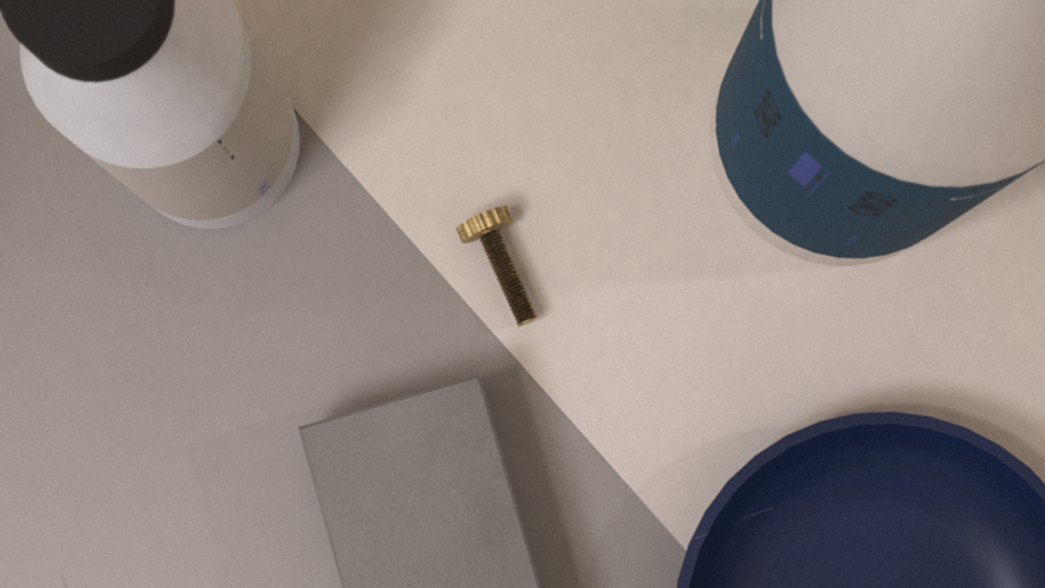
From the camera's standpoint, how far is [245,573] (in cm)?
45.7

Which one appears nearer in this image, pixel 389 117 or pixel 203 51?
pixel 203 51

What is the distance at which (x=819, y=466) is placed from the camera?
44.9 cm

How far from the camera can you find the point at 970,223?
0.468 meters

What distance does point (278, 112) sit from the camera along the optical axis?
429mm

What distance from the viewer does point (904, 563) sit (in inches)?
17.85

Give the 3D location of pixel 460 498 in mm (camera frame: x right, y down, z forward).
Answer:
(-15, 49, 432)

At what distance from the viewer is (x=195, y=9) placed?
354mm

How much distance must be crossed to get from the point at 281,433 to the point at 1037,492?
0.189 m

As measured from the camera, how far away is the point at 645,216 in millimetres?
468

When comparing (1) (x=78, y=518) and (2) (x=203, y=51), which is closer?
(2) (x=203, y=51)

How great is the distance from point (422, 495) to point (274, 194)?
3.52 inches

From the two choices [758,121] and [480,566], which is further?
[480,566]

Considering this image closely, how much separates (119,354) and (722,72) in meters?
0.173

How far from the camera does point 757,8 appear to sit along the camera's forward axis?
386 millimetres

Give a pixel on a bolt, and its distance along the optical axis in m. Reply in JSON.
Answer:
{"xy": [500, 258], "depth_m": 0.457}

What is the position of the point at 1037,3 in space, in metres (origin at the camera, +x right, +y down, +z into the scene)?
(0.085, -0.048, 0.296)

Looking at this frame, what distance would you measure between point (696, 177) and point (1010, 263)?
0.276 feet
